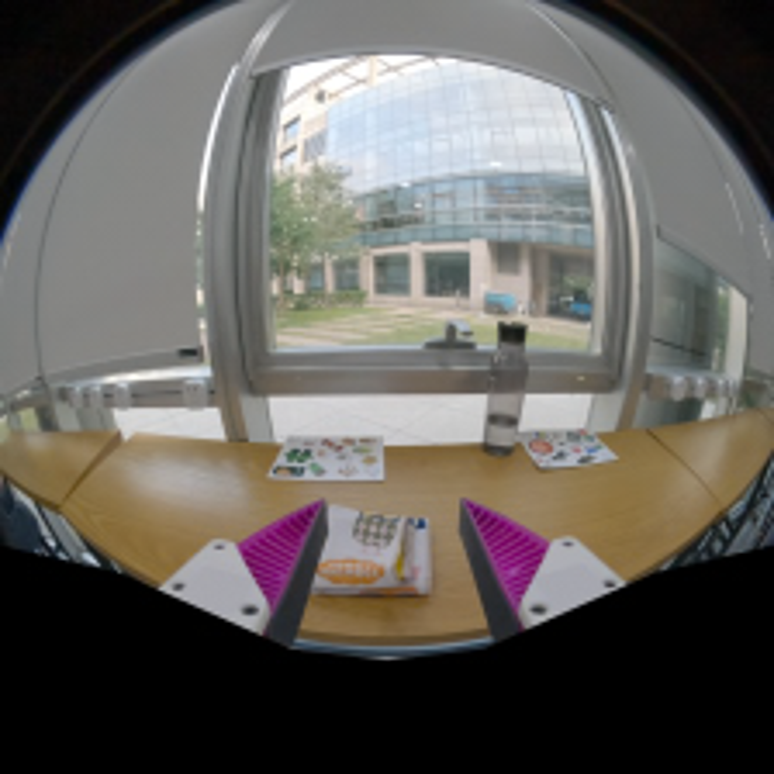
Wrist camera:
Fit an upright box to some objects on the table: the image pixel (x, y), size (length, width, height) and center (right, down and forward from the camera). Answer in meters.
white snack package: [364, 554], [0.135, 0.118, 0.051], [-0.014, 0.199, 0.324] m

